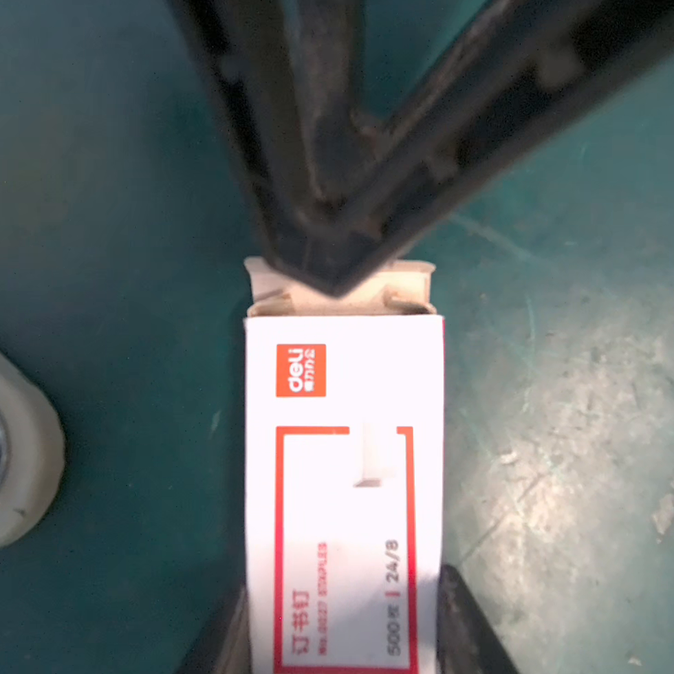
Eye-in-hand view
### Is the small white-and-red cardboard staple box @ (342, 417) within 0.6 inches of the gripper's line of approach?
No

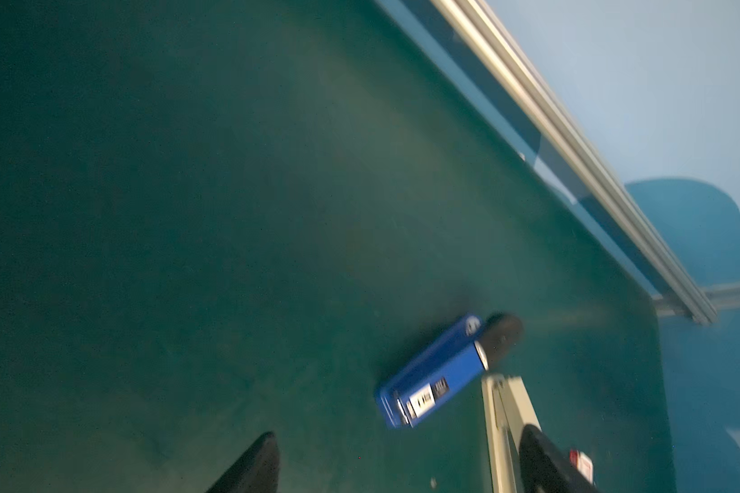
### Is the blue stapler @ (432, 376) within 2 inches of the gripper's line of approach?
No

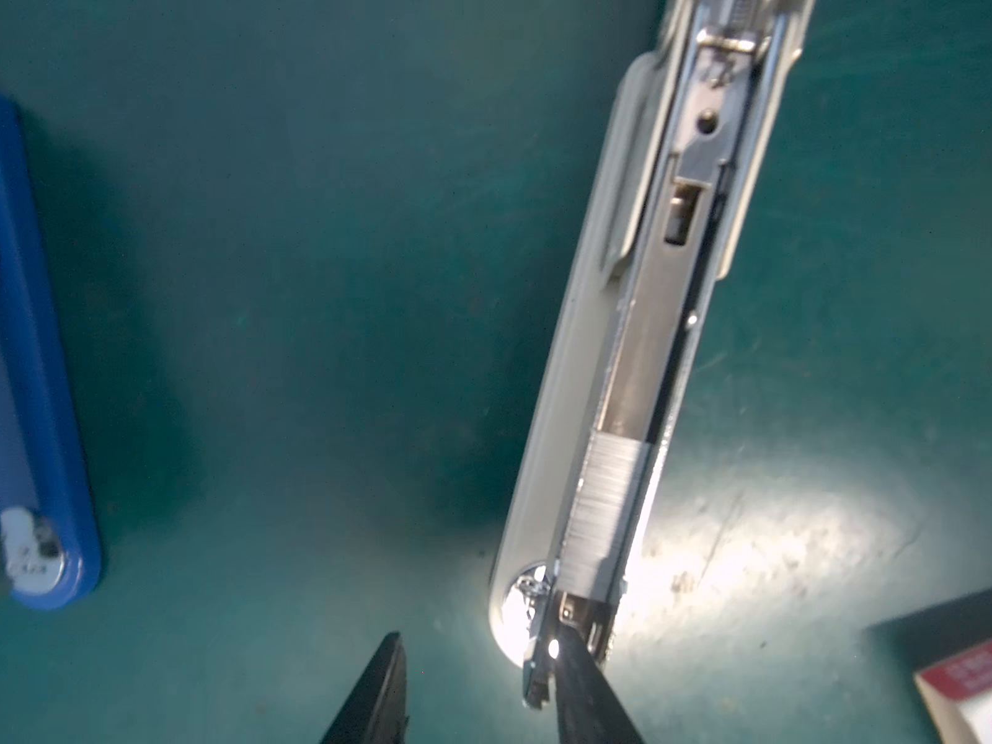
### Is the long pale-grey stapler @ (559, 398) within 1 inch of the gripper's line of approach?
No

